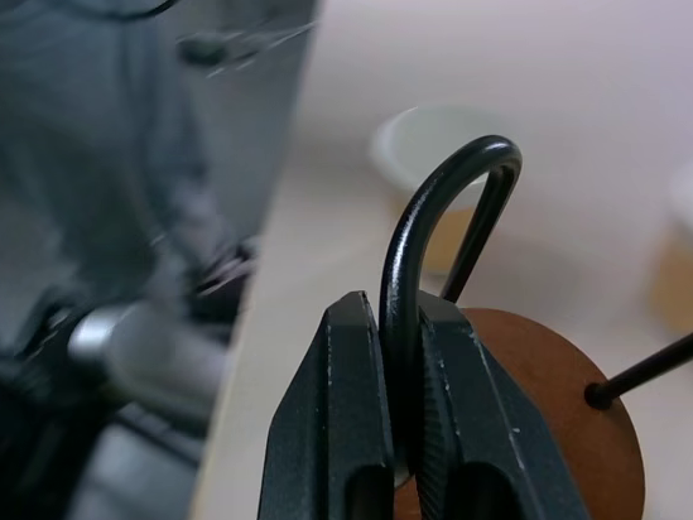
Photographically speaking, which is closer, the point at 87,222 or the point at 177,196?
the point at 87,222

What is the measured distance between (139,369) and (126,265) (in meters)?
0.591

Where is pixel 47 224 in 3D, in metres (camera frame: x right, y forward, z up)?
(-0.526, 0.852, 0.063)

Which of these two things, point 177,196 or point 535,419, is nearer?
point 535,419

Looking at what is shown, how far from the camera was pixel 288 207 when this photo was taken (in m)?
0.363

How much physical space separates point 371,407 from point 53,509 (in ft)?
1.258

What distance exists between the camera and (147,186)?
3.187 feet

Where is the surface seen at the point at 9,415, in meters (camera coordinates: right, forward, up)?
(-0.229, 0.329, -0.106)

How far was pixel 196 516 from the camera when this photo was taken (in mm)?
237

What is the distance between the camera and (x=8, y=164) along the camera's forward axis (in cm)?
77.3

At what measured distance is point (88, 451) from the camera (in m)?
0.385

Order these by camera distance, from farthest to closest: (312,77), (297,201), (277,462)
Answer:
(312,77), (297,201), (277,462)

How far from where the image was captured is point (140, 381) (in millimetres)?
420

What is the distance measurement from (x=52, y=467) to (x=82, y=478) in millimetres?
34

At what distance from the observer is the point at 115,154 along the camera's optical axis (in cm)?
85.1

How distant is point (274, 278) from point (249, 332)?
0.136ft

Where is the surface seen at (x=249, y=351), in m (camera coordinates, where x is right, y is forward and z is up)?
(-0.057, 0.291, -0.054)

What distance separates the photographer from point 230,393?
27.6cm

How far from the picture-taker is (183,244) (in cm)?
112.6

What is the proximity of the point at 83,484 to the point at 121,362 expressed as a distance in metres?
0.095

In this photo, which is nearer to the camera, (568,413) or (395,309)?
(395,309)

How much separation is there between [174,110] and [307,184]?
0.652 meters

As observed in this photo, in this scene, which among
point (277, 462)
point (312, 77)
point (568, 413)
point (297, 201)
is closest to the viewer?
point (277, 462)
